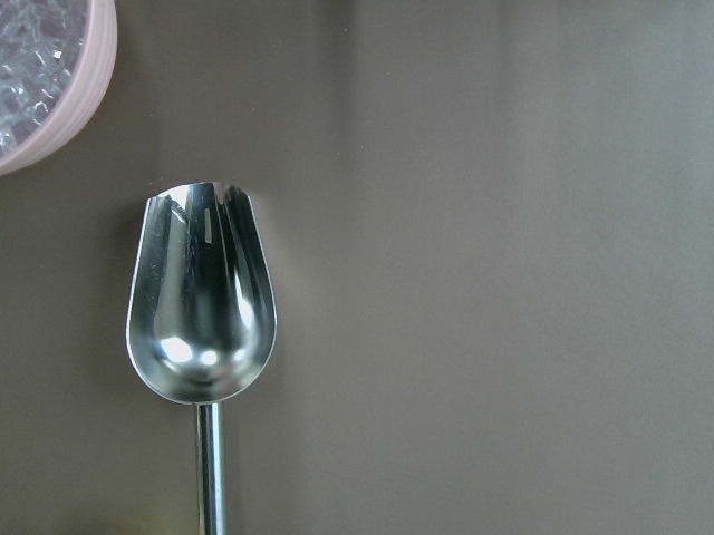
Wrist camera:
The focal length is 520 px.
### In this image, is the spot at pixel <658, 164> over 6 inches away from the camera?
Yes.

### If you measured straight from the spot at pixel <658, 164> to the spot at pixel <376, 145> with a ruler, what would you get? Answer in inches.
It comes to 8.0 inches.

### Tell me how far into the scene the spot at pixel <292, 501> sits, measured from the camera. Answer in inches.
Roughly 15.3 inches.

### what's the real distance the spot at pixel <292, 501> to the spot at pixel <60, 223>
Answer in inches.
Straight line: 10.5 inches.

### depth from camera for the spot at pixel <60, 223>
Answer in inches.
Estimated at 14.6 inches.

### quick q: the spot at pixel <515, 287> under 6 inches from the cam?
No.

### I need to know: is the spot at pixel <394, 143> nearer the camera than the spot at pixel <64, 115> is?
No.

